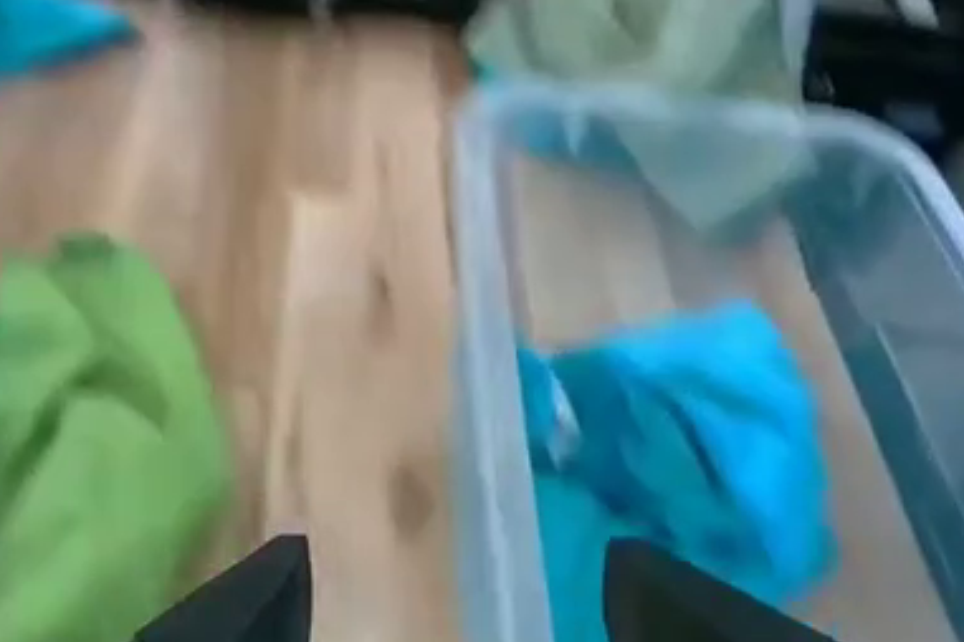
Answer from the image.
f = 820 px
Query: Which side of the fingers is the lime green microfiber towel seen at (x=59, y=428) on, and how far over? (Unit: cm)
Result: Left 15 centimeters.
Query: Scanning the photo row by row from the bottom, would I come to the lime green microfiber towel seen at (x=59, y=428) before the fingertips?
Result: No.
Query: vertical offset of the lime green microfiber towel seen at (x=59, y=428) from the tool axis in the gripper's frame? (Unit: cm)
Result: Down 6 centimeters.
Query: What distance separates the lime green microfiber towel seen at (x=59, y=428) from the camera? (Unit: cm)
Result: 33 centimeters.
